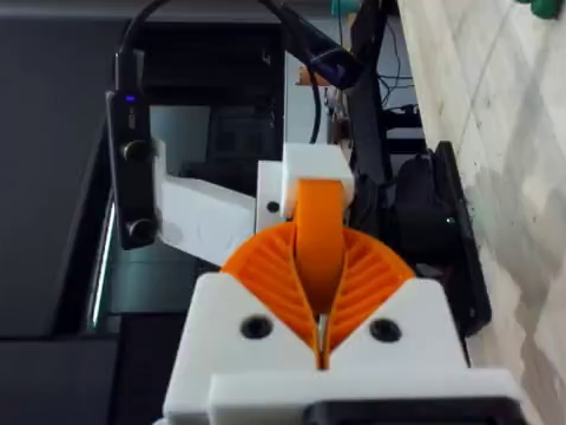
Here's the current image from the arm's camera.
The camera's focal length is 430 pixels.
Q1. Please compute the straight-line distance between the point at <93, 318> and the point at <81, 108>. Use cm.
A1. Approximately 144.4 centimeters

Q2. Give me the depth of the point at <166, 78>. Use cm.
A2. Approximately 332.8 centimeters

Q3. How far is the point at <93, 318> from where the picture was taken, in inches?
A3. Approximately 103.1 inches

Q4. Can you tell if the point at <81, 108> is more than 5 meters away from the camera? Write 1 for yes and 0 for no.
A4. 0

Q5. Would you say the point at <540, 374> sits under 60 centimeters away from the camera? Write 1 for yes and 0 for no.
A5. 1

